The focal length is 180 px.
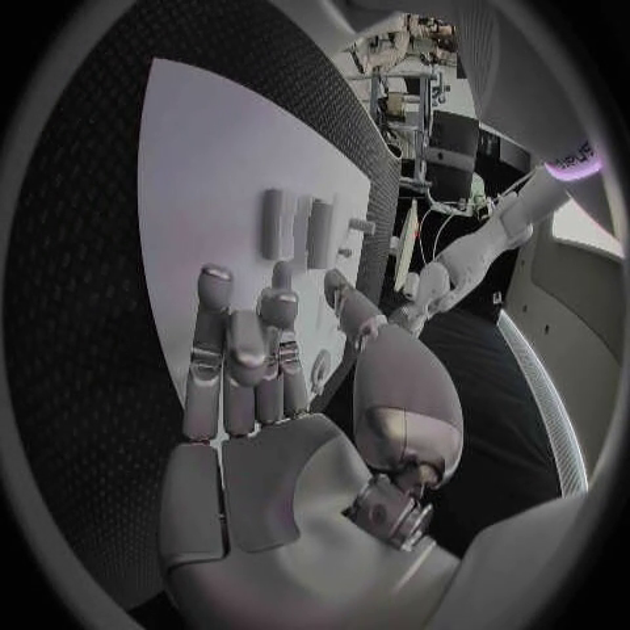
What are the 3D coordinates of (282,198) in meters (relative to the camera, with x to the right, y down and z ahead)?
(-0.025, -0.082, 0.143)

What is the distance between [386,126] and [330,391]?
4.238 ft

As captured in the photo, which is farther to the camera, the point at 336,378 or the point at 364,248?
the point at 336,378

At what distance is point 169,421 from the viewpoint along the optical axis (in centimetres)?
11.7

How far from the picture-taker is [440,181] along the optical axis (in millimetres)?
859

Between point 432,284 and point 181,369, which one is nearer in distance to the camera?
point 181,369

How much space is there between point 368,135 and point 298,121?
224mm

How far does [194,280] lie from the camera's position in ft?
0.37

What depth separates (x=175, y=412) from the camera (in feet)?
0.40

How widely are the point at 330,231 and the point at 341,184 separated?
0.10 meters

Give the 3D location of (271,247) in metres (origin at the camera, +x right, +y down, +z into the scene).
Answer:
(-0.037, -0.049, 0.154)

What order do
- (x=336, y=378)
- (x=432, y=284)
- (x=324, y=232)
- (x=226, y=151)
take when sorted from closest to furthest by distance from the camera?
(x=226, y=151) → (x=324, y=232) → (x=432, y=284) → (x=336, y=378)

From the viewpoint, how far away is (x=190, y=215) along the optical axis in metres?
0.10

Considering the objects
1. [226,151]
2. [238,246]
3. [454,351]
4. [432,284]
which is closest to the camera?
[226,151]

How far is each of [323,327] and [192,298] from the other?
0.761 feet

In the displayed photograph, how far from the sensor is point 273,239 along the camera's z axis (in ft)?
0.50

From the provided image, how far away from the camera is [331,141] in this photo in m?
0.19

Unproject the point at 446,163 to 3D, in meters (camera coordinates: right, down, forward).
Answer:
(0.848, -0.756, 0.750)

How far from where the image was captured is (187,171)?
0.08 metres

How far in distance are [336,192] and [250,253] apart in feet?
0.51

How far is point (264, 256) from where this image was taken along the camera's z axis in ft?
0.52

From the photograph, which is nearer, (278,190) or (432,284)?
(278,190)

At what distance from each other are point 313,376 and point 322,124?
323 mm
